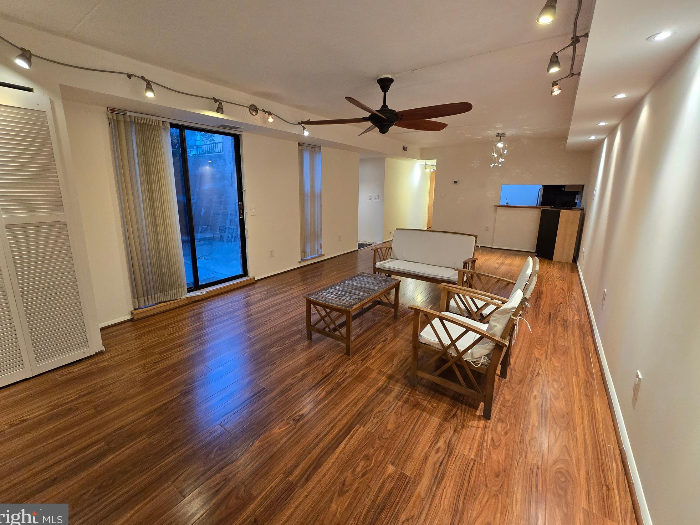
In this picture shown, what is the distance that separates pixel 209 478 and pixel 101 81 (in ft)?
10.5

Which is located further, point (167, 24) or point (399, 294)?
point (399, 294)

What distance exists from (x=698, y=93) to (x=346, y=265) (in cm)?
475

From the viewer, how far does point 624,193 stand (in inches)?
111

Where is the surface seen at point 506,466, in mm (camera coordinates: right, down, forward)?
(863, 1123, 1658)

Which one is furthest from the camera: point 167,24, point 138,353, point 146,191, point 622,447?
point 146,191

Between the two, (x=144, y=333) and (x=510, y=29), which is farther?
(x=144, y=333)

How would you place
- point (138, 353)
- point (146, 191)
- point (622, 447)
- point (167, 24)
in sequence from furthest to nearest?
point (146, 191) > point (138, 353) > point (167, 24) > point (622, 447)

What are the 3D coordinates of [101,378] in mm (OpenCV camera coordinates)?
(-1991, 929, 2336)

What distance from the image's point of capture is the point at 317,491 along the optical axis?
150 cm

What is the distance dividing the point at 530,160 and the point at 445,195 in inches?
82.1

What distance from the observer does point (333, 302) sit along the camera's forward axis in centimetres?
281

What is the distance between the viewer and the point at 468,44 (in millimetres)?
2407

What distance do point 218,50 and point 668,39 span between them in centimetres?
306

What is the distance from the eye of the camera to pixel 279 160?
16.0 feet

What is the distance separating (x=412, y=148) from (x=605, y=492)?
7.68m

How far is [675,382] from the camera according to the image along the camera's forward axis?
131cm

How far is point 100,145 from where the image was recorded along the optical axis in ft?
9.56

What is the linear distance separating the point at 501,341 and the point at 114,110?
160 inches

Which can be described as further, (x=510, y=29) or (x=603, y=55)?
(x=510, y=29)

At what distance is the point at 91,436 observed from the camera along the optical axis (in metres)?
1.80

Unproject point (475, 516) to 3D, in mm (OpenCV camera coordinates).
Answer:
(586, 1190, 1407)

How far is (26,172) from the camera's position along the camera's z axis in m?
2.13
